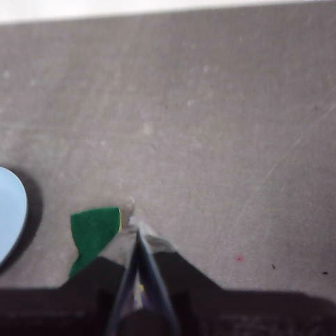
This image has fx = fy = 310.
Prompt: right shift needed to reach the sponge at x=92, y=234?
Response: No

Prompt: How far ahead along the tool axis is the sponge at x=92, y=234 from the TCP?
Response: 22.1 cm

